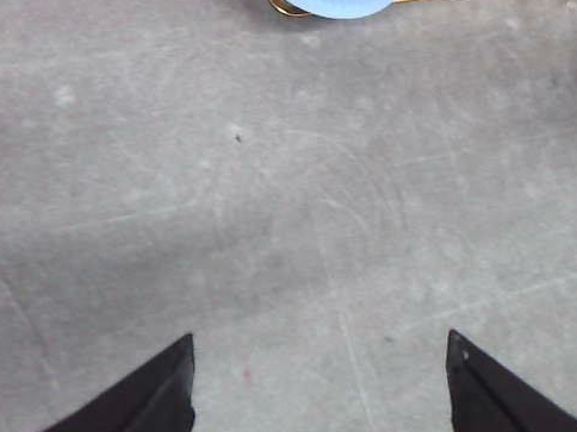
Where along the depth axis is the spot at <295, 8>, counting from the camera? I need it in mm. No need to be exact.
295 millimetres
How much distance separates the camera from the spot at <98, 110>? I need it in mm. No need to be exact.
263 millimetres
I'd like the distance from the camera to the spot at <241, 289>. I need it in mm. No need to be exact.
254 millimetres
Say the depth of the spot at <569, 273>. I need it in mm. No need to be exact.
288 millimetres
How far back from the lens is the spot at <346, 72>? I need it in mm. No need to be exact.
293 millimetres
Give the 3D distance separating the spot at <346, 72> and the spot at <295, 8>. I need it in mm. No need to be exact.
44 millimetres
